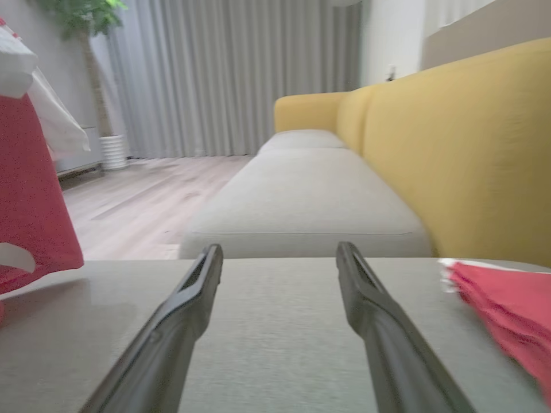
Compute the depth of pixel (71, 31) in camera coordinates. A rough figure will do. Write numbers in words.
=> two hundred eighty-nine centimetres
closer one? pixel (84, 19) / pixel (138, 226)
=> pixel (138, 226)
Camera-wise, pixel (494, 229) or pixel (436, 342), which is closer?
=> pixel (436, 342)
